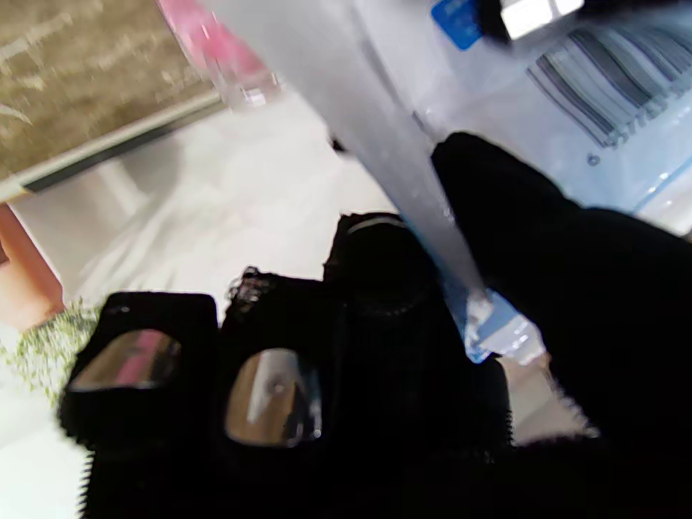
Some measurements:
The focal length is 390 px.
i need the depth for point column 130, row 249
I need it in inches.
22.4 inches

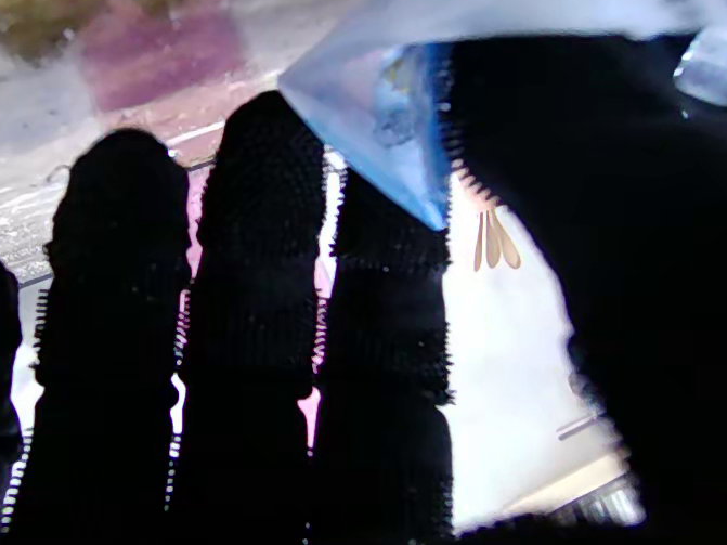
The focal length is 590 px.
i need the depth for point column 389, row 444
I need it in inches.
3.9 inches

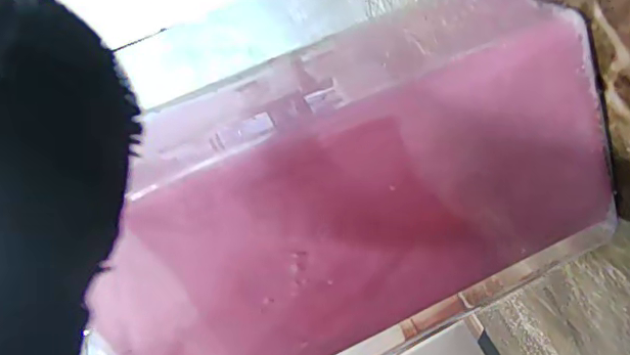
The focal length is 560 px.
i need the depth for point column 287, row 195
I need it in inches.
3.8 inches

